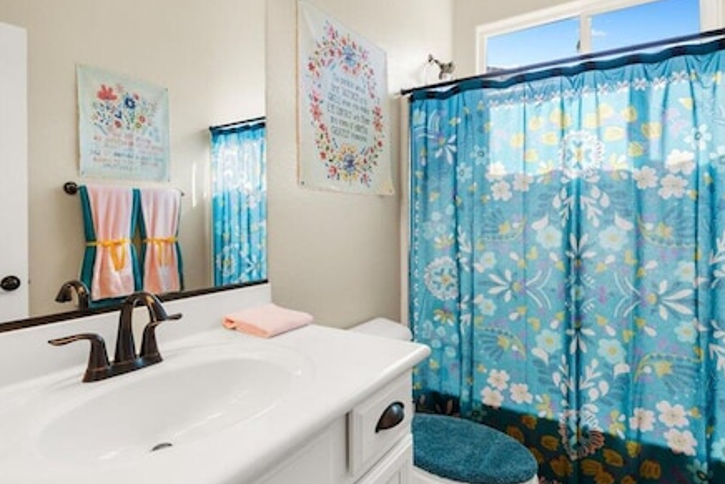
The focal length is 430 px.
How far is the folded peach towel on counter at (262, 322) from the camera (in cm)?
114.1
